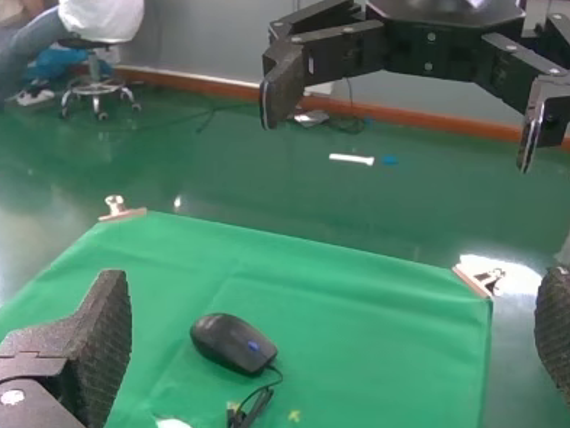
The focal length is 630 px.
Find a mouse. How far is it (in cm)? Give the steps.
Pixel: (231, 341)
Endpoints: (195, 324), (272, 362)
Size in pixels = √((272 - 195)² + (362 - 324)²) = 86 px
Actual size ≈ 9.8 cm
Distance from the camera = focal length × actual size / size in pixels = 630 × 9.8 / 86 = 71.8 cm
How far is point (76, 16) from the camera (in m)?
3.05
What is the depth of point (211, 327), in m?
0.71
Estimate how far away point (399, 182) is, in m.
3.09
